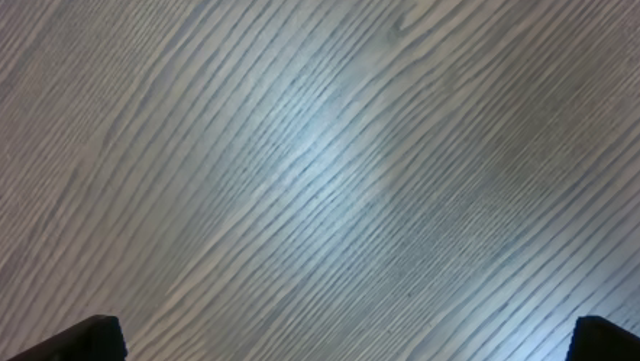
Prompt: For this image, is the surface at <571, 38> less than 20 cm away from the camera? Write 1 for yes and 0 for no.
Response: 0

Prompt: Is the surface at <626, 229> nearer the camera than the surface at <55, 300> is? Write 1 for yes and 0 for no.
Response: 1

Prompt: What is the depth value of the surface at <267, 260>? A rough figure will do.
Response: Around 36 cm.

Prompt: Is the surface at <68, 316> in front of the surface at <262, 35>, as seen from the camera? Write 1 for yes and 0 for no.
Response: 0

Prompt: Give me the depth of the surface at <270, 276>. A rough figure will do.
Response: Around 37 cm.

